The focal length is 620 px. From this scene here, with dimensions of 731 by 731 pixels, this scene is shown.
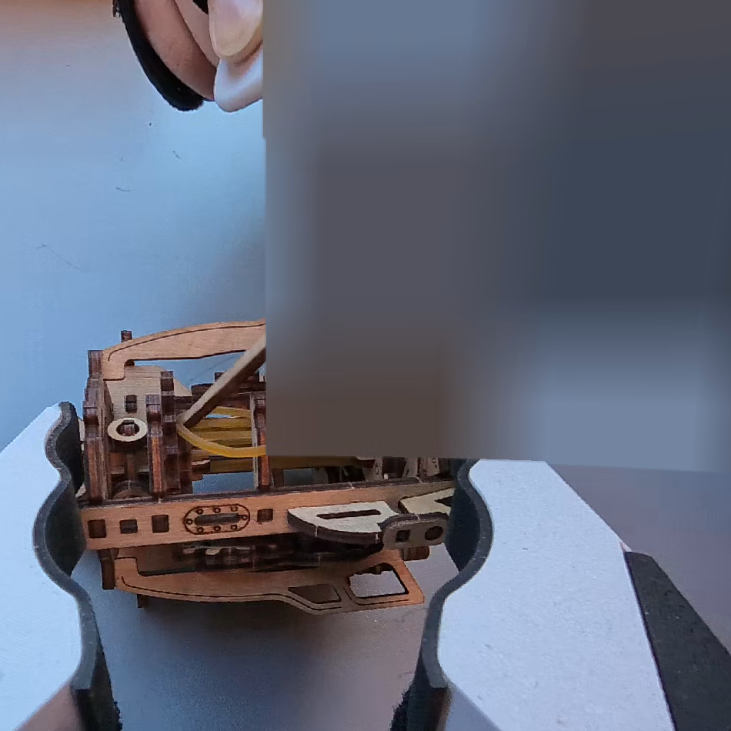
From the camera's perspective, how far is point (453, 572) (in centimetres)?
19.5

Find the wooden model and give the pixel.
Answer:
(237, 482)

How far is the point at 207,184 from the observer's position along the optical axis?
0.958 feet

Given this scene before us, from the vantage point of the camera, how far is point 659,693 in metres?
0.070

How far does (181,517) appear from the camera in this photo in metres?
0.120

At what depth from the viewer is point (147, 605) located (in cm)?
15.9

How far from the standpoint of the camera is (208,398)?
13.7 centimetres
